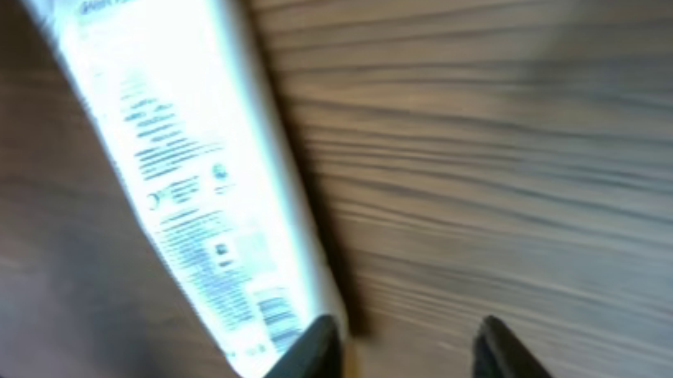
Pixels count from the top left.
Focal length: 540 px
1. Who is nearer to the camera, the spot at x=170, y=345 or the spot at x=593, y=66? Tell me briefly.
It's the spot at x=593, y=66.
2. How far are the spot at x=443, y=308 and the spot at x=515, y=212 from each other (cm)? Tell me briefly.
approx 6.1 cm
3. Camera distance of the spot at x=331, y=250 (cm)? Tell me briefly.
I'd estimate 23.0 cm.
4. How distant is the spot at x=405, y=171 from the spot at x=593, y=66 (cm)? Tell me briefly.
Roughly 7.4 cm.
5. Find which of the spot at x=515, y=212 and the spot at x=443, y=308 lies farther from the camera. Tell me briefly.
The spot at x=443, y=308, it's more distant.
6. Camera-to-spot at x=292, y=285 range (cm)? Tell me briefly.
Maybe 20.4 cm.
7. How far away does the spot at x=405, y=171 sit from the point where this was shot (cm)? Tell me briefly.
Around 18.3 cm.
8. Kindly provide the distance between the spot at x=331, y=250 and the spot at x=170, y=345. Measure in cm. Tell me briefly.
~20.6 cm
